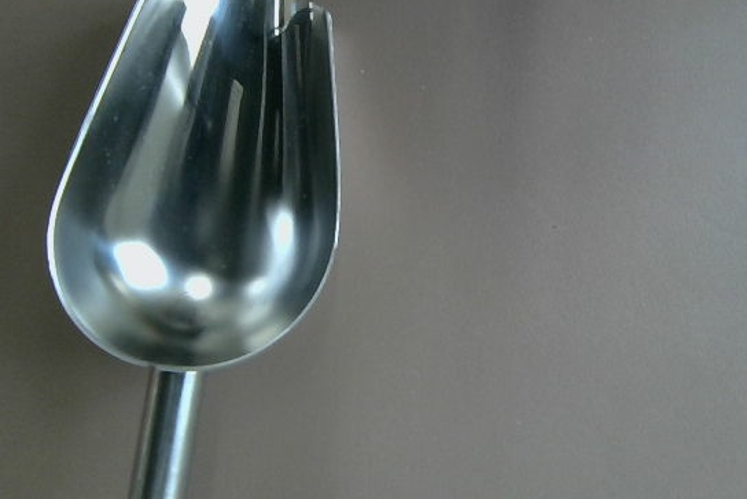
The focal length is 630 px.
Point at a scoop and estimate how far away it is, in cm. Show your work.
Pixel: (195, 217)
Endpoints: (56, 198), (315, 295)
Size in pixels = √((315 - 56)² + (295 - 198)²) = 277 px
Actual size ≈ 9.3 cm
Depth = focal length × actual size / size in pixels = 630 × 9.3 / 277 = 21.2 cm
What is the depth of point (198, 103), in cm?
23.5
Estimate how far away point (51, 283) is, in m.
0.253
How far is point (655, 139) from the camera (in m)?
0.265
